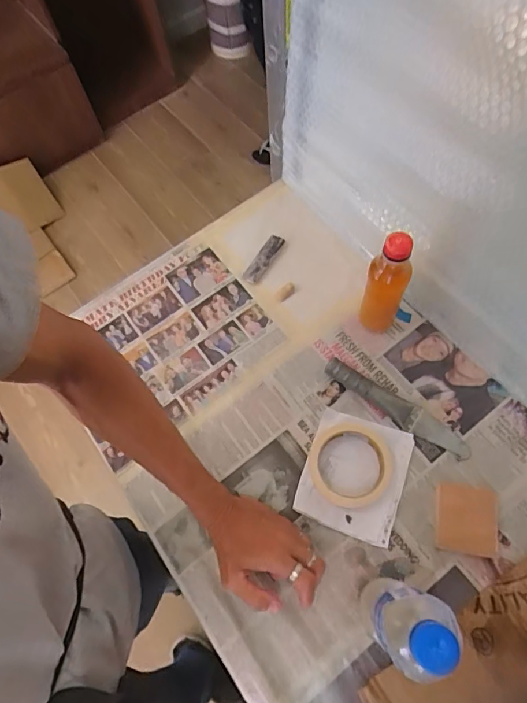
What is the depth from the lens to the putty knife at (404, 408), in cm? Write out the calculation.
Opposite edges: (324, 369), (470, 451)
Physical size parallel to the image plane ≈ 21.3 cm
Apparent size = √((470 - 324)² + (451 - 369)²) = 167 px
Focal length ≈ 450 px
Distance = focal length × physical size / apparent size = 450 × 21.3 / 167 = 57.4 cm
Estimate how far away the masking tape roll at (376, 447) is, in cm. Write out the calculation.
Opposite edges: (350, 420), (350, 509)
Physical size parallel to the image plane ≈ 10.8 cm
Apparent size = 509 - 420 = 89 px
Distance = focal length × physical size / apparent size = 450 × 10.8 / 89 = 54.6 cm
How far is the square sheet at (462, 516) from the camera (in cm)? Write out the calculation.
Opposite edges: (466, 484), (466, 555)
Physical size parallel to the image plane ≈ 8.2 cm
Apparent size = 555 - 484 = 71 px
Distance = focal length × physical size / apparent size = 450 × 8.2 / 71 = 52.0 cm
